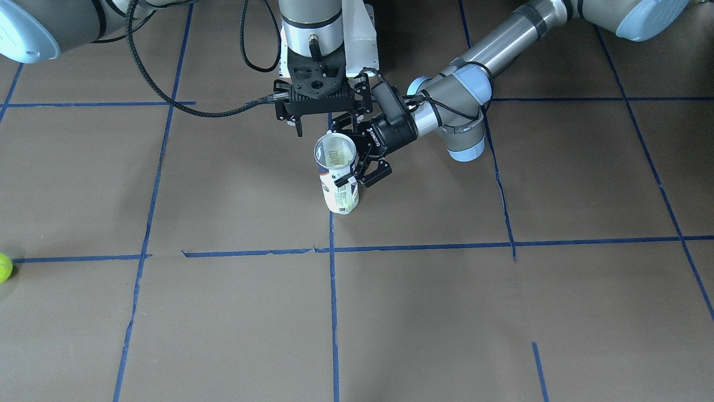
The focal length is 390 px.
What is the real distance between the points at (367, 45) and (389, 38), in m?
0.078
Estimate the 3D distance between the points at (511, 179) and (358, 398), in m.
0.597
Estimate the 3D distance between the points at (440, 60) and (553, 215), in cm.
51.4
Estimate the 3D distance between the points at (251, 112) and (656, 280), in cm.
100.8
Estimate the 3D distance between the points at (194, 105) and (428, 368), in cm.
81.7
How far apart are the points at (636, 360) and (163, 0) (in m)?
1.101
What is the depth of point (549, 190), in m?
0.919
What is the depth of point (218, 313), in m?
0.774
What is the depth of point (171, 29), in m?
1.070
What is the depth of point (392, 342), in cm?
76.0
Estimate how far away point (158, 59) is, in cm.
102.6
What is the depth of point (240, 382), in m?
0.724
